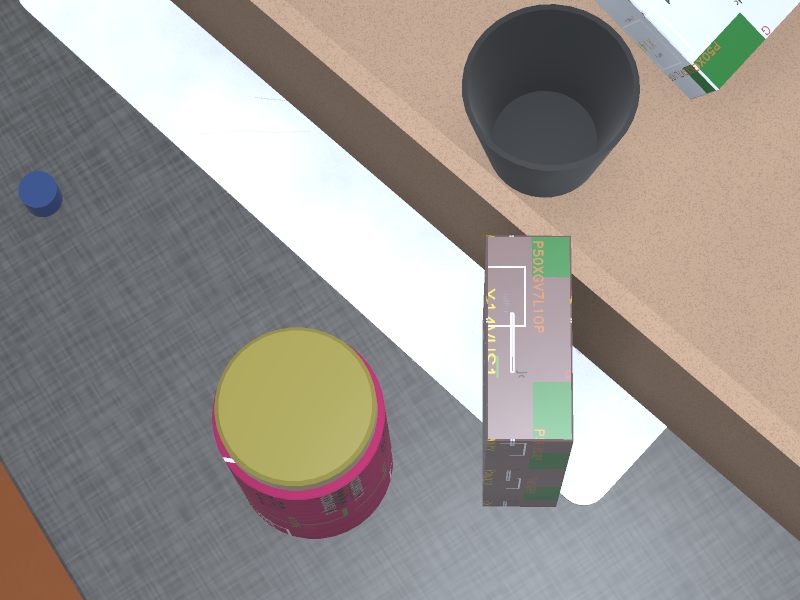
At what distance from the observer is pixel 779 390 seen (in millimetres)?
1083

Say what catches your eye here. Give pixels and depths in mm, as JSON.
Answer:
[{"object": "cup", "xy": [549, 96], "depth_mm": 1126}, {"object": "box", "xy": [526, 370], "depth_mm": 913}]

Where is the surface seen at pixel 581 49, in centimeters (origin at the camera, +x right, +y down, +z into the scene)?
(9.5, -13.1, 107.9)

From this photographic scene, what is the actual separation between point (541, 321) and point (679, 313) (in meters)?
0.196

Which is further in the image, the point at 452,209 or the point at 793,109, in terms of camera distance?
the point at 793,109

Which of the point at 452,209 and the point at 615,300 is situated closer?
the point at 615,300

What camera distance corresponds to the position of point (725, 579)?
3.479 feet

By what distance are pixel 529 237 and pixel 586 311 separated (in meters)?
0.100

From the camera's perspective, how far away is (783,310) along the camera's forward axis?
1.094 m

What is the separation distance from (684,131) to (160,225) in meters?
0.290

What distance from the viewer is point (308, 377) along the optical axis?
947 mm

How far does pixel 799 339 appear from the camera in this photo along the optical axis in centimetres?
109.0

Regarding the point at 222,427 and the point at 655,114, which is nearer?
the point at 222,427

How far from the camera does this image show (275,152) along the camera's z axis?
1127 mm

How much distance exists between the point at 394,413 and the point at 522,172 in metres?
0.146

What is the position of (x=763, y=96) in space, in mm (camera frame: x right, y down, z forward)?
(199, -111, 1127)

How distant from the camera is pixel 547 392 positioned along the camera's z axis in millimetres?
910

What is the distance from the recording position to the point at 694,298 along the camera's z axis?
3.601 feet
